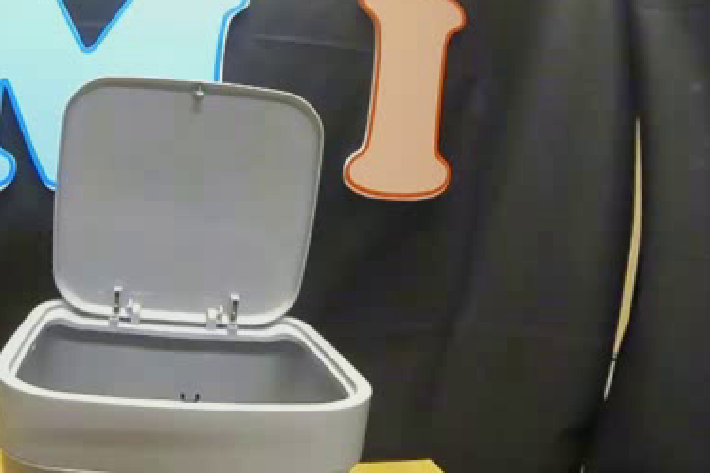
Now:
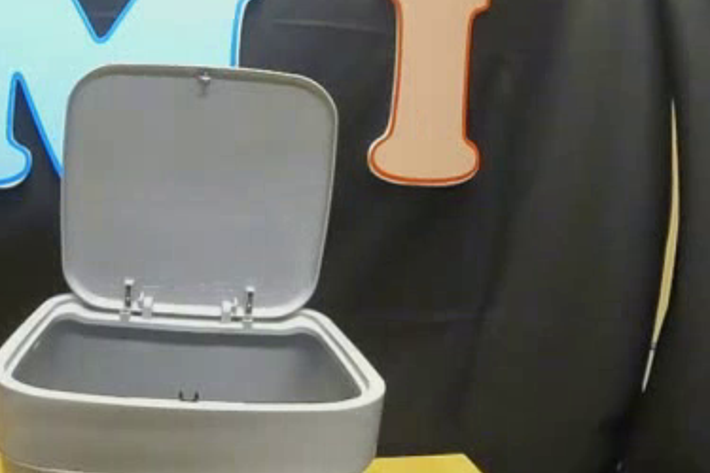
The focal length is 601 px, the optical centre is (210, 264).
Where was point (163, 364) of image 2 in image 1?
[148, 369]
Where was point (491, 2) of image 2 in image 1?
[466, 23]
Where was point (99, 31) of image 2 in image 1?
[86, 41]
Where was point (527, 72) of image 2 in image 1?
[499, 91]
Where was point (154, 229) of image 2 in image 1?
[144, 238]
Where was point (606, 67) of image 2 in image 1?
[577, 87]
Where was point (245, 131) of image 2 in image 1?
[236, 145]
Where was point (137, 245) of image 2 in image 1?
[127, 253]
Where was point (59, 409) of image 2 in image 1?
[62, 409]
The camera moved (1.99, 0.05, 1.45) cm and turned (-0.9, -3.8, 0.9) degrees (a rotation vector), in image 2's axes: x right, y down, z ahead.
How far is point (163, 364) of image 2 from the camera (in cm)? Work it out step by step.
In image 1: (148, 369)
Lens distortion: too large to triangulate
Estimated depth ≈ 44.8 cm
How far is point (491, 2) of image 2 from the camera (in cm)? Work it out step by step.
In image 1: (466, 23)
Lens distortion: too large to triangulate
Estimated depth ≈ 61.3 cm
